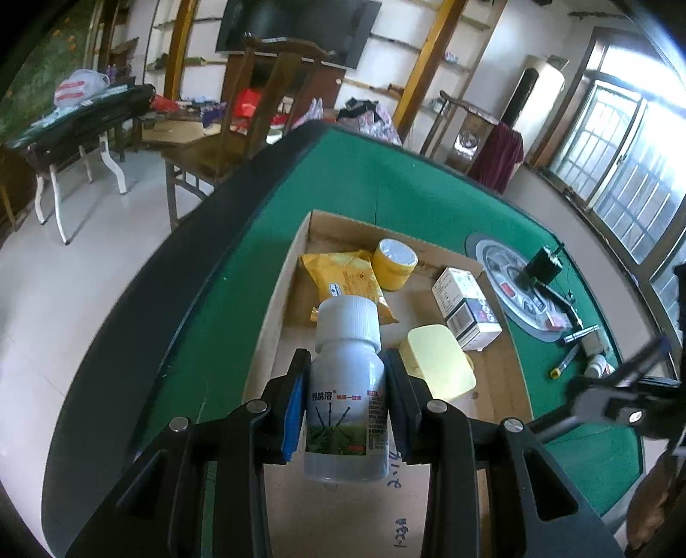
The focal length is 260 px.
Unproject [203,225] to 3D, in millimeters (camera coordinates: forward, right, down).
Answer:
(212, -129, -61)

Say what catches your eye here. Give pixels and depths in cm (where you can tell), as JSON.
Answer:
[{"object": "small white bottle", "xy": [596, 366]}, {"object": "yellow packet", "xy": [347, 279], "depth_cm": 18.5}, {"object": "yellow tape roll", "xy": [395, 264], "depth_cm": 21.0}, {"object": "pale yellow container", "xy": [441, 363], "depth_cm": 16.8}, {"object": "shallow cardboard box", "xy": [492, 386], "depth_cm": 19.1}, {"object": "white carton", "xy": [464, 307], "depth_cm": 20.2}]

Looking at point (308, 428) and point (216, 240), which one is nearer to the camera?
point (308, 428)

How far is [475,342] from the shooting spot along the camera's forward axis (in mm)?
199

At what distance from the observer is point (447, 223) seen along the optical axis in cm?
37.5

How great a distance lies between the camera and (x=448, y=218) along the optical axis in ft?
1.274

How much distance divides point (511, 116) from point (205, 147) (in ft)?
6.232

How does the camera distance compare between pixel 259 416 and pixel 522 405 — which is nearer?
pixel 259 416

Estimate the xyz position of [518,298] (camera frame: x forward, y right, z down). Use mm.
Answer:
(309, 243, 9)

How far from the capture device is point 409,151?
606 mm

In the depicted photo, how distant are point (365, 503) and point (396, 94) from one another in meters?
2.244

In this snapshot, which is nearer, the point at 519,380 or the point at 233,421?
the point at 233,421

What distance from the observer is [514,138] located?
910 millimetres

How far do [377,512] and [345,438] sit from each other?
80 millimetres

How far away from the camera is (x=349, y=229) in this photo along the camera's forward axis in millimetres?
237

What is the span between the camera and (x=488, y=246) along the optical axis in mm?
375

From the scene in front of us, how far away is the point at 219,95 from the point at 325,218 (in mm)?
2404

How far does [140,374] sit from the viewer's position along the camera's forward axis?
0.388ft
